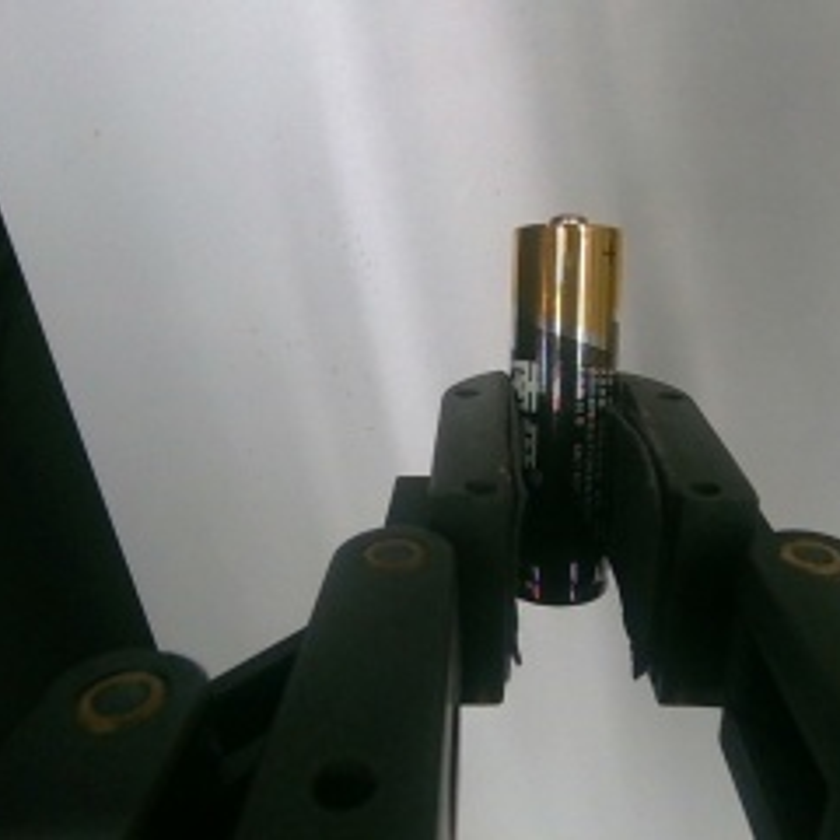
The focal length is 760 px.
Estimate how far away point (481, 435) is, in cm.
9.2
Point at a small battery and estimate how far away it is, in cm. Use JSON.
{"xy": [565, 344], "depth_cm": 9.8}
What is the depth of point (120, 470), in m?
0.20
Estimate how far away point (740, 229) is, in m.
0.19
